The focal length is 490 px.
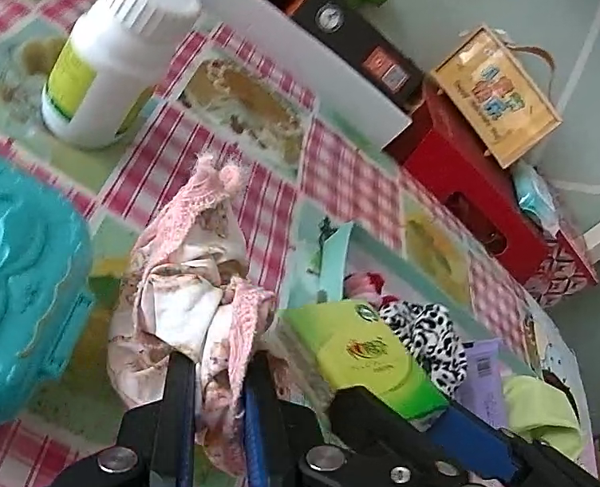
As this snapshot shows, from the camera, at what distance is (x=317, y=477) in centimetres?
7.6

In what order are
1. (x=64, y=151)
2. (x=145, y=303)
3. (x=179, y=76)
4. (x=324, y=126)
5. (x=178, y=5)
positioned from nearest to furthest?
(x=145, y=303) → (x=178, y=5) → (x=64, y=151) → (x=179, y=76) → (x=324, y=126)

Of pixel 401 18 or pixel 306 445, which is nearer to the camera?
pixel 306 445

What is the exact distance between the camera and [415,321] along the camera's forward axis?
0.311 metres

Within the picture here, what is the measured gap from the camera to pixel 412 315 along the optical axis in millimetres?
321

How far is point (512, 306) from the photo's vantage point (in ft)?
1.951

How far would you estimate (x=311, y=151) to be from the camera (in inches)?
17.36

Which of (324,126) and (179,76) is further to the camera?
(324,126)

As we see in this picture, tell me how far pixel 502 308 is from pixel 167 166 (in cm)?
44.5

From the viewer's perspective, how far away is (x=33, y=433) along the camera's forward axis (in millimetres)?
165

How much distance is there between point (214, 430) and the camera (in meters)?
0.114

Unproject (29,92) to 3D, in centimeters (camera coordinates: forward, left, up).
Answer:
(25.4, 16.1, 9.4)

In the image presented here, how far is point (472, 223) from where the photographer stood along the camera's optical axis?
28.17 inches

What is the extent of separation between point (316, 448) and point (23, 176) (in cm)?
11.2

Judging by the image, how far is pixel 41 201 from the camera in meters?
0.127

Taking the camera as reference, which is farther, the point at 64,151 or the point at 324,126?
the point at 324,126

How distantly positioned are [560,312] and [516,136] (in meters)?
0.684

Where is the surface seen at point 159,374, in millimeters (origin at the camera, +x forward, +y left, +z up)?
(118, 35, -34)

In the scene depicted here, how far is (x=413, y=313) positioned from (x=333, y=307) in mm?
141

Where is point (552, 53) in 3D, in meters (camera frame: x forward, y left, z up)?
(0.788, -0.491, 0.348)

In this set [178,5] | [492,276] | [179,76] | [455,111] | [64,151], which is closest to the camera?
[178,5]

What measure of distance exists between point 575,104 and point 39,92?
3.101ft

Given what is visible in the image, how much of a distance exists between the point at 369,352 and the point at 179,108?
0.800 feet
